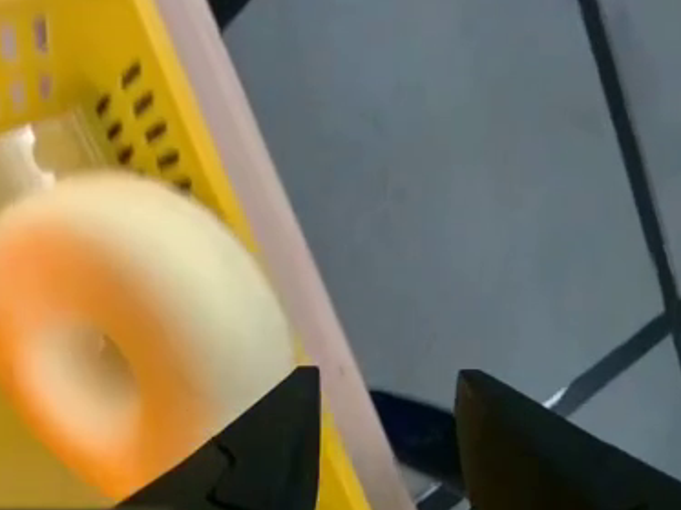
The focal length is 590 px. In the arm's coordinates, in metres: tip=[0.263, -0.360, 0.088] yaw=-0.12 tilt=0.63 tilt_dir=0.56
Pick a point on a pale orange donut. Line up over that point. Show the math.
Pale orange donut: at (125, 333)
Spot straight below the gripper: (222, 354)
Gap right in the image ≈ -0.041 m
Gap up in the image ≈ 0.010 m
Image right, in the arm's axes = (cos(yaw), sin(yaw)) = (cos(-0.12), sin(-0.12)) = (0.993, -0.120)
Image up, in the arm's axes = (-sin(yaw), cos(yaw)) = (0.120, 0.993)
Move = gap right × image right + gap up × image up = -0.041 × (0.993, -0.120) + 0.010 × (0.120, 0.993) = (-0.040, 0.015) m
New position = tip + move = (0.263, -0.360) + (-0.040, 0.015) = (0.223, -0.345) m
Length of the move = √((-0.040)² + 0.015²) = 0.043 m
Lined up before moving (within 0.02 m)? 0.043 ≥ 0.02, so no
